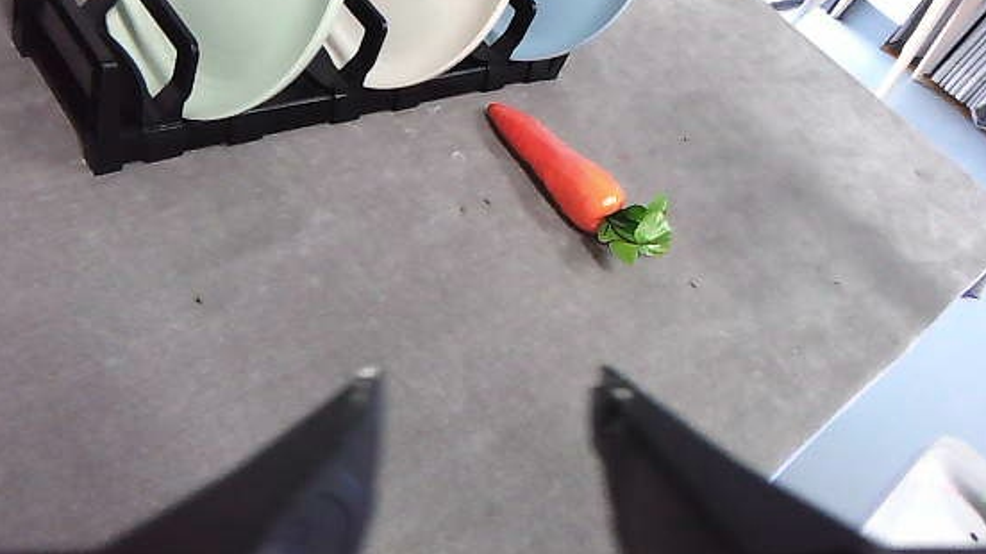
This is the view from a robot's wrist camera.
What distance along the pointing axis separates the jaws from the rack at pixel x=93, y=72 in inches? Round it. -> 12
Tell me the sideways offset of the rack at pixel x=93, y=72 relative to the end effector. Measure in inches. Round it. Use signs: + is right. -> -8
